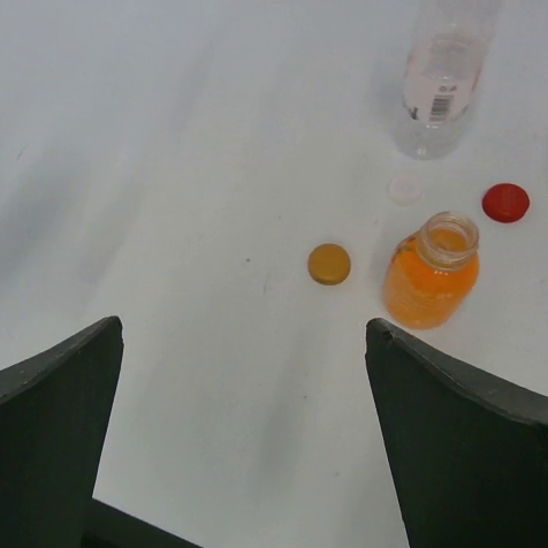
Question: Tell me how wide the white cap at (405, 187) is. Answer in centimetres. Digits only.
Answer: 3.3

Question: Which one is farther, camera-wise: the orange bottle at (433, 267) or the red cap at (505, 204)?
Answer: red cap

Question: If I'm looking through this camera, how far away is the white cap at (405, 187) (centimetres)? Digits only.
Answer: 45.7

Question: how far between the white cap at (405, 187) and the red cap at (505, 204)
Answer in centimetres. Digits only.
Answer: 9.3

